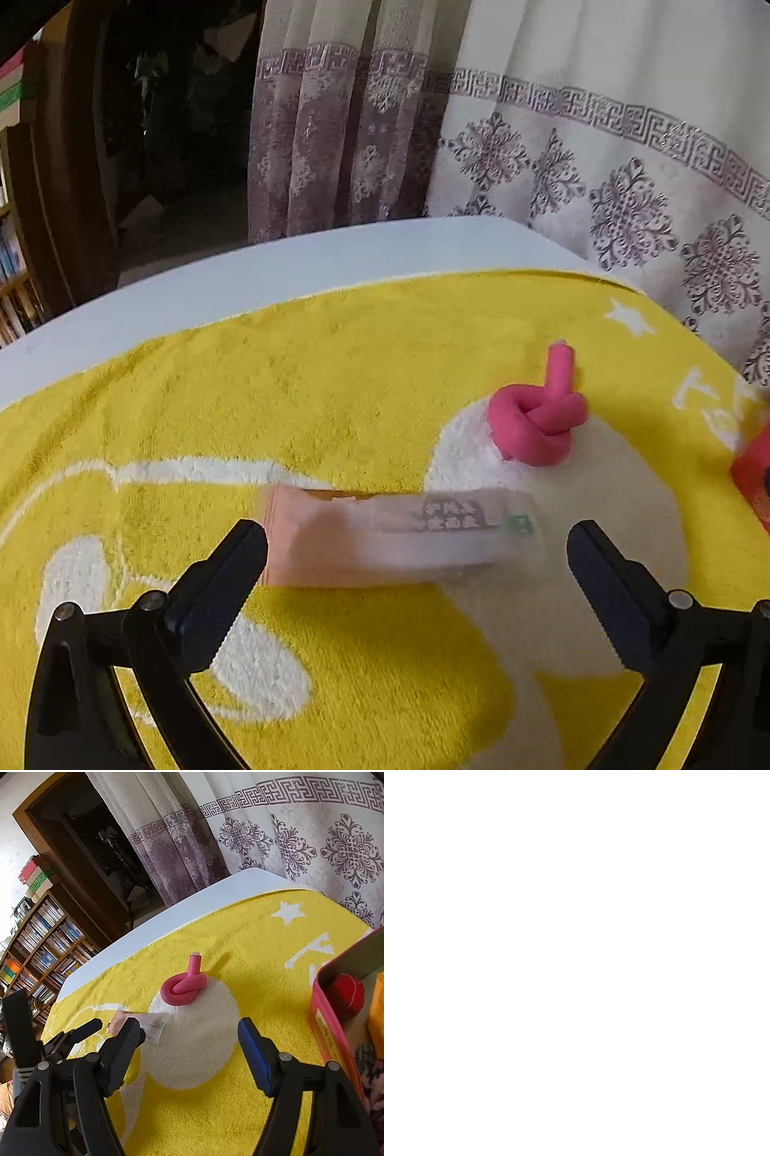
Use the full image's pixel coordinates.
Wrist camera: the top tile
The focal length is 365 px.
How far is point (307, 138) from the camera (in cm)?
39.7
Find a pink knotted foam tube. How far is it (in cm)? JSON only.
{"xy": [536, 421], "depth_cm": 16.3}
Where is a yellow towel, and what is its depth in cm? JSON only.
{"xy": [353, 380], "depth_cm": 20.0}
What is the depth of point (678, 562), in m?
0.136
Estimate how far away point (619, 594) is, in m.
0.071
